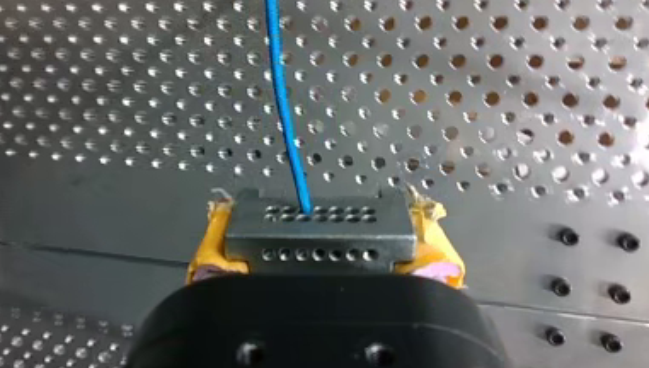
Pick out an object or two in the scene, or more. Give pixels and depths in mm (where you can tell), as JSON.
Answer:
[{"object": "grey connector", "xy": [317, 239], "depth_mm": 116}, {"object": "blue cable", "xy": [288, 108]}]

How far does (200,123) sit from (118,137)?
6.1 cm

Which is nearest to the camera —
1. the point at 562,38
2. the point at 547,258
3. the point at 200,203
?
the point at 562,38

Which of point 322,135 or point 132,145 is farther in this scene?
point 132,145

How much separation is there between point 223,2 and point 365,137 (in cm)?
11.9

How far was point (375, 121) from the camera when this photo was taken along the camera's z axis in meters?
0.303

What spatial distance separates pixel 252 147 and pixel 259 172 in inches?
0.67

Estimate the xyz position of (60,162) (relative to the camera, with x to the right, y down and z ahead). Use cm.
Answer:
(-18.9, -1.5, 36.6)

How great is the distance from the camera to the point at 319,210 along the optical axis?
0.415ft

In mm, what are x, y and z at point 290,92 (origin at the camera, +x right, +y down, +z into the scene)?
(-21, -56, 313)

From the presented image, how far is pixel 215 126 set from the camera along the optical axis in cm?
33.0

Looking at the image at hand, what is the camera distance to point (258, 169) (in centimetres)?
32.8

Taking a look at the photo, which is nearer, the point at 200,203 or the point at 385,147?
the point at 385,147

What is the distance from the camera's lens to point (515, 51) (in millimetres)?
277

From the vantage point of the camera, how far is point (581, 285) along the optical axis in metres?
0.291

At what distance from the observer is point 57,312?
39.2 cm

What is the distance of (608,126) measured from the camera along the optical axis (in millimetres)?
272

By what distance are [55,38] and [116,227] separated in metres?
0.135
